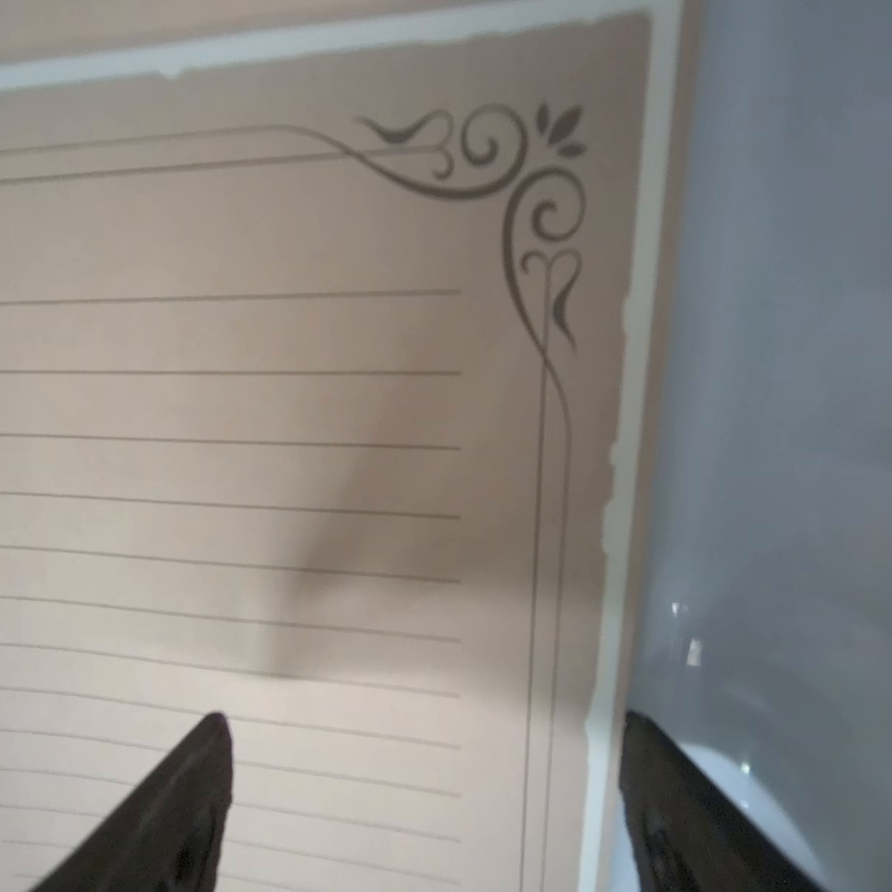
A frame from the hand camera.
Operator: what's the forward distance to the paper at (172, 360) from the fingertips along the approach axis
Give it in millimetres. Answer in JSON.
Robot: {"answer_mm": 23}
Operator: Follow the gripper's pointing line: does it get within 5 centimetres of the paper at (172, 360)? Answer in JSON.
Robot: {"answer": false}
